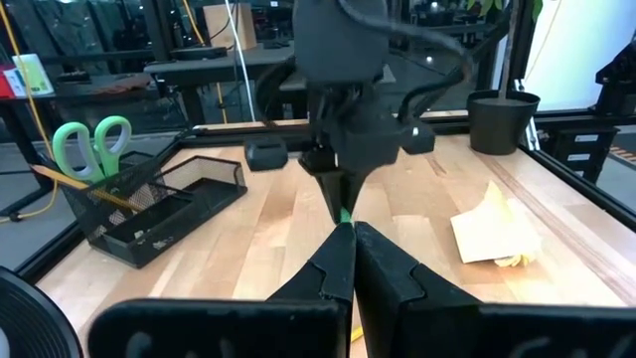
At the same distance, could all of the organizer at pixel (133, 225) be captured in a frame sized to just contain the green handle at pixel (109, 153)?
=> no
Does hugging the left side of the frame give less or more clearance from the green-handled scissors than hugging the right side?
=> less
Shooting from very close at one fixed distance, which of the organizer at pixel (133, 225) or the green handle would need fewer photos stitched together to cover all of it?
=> the green handle
